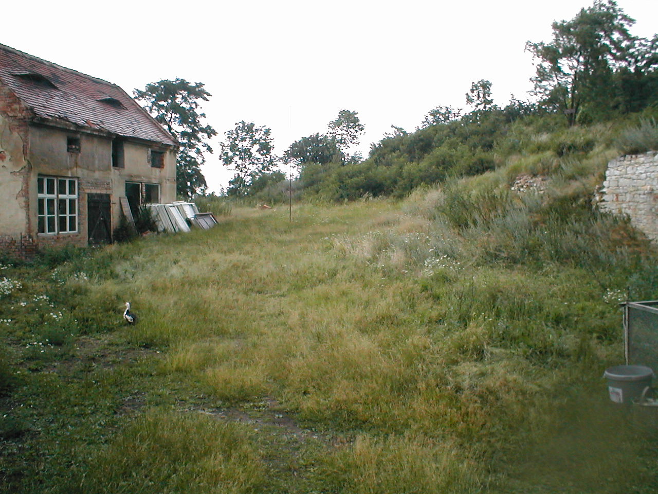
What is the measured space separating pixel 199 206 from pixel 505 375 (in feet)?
75.4

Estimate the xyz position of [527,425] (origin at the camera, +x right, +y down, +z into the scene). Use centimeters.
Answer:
(177, 160, 445)

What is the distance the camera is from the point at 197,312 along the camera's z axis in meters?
8.32

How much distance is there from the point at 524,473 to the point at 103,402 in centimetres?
393

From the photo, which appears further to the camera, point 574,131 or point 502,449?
point 574,131

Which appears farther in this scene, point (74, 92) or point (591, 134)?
point (74, 92)

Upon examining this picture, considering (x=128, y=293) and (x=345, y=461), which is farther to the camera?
(x=128, y=293)

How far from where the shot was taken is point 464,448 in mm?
4199

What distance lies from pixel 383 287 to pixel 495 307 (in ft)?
8.35

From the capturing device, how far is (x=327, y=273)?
1088 centimetres

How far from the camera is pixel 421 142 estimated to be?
112ft

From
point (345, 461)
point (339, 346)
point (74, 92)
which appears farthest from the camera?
point (74, 92)

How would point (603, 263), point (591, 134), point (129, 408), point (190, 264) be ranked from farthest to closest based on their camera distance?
point (591, 134)
point (190, 264)
point (603, 263)
point (129, 408)

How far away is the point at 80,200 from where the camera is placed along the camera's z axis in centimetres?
1577

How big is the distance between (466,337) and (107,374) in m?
4.35

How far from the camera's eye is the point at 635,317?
498 centimetres

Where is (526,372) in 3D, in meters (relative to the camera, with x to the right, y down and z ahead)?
(2.14, 1.36, 5.39)

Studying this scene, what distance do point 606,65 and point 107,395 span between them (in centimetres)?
2108

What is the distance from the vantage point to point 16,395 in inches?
197

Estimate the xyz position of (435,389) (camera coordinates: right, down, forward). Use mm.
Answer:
(1097, 1474, 5145)

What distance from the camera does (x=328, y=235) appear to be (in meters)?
17.5

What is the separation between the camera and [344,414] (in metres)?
4.87

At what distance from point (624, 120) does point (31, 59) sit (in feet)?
65.5
